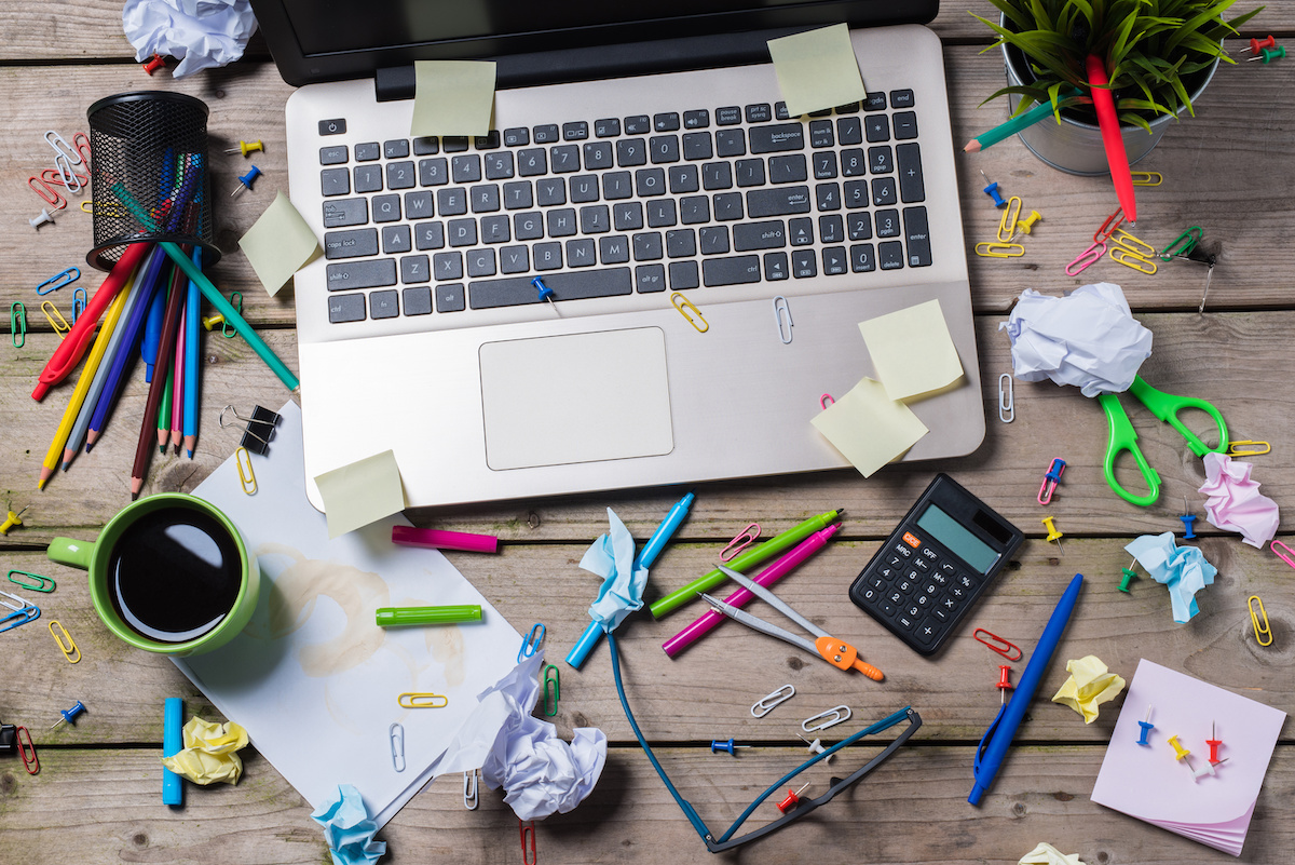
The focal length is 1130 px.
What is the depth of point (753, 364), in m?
0.63
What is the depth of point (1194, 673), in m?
0.65
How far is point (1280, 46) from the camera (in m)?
0.67
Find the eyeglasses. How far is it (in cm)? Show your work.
Location: (776, 785)
Edge pixels: (656, 772), (898, 748)
Span in pixels = √((898 - 656)² + (772 - 748)²) = 243 px
Actual span ≈ 13.2 cm
Distance from the camera = focal length · actual span / span in pixels = 1130 · 13.2 / 243 = 61.4 cm
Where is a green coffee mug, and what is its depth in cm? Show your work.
Location: (168, 573)
Edge pixels: (54, 540), (254, 599)
Span in pixels = √((254 - 54)² + (599 - 540)²) = 209 px
Actual span ≈ 11.3 cm
Distance from the camera = focal length · actual span / span in pixels = 1130 · 11.3 / 209 = 61.1 cm
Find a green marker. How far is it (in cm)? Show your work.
Location: (744, 563)
Edge pixels: (650, 611), (840, 513)
Span in pixels = √((840 - 650)² + (611 - 513)²) = 214 px
Actual span ≈ 12.2 cm
Distance from the camera = focal length · actual span / span in pixels = 1130 · 12.2 / 214 = 64.4 cm
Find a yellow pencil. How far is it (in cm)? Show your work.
Location: (80, 390)
Edge pixels: (39, 488), (124, 292)
Span in pixels = √((124 - 39)² + (488 - 292)²) = 214 px
Actual span ≈ 12.6 cm
Distance from the camera = focal length · actual span / span in pixels = 1130 · 12.6 / 214 = 66.5 cm
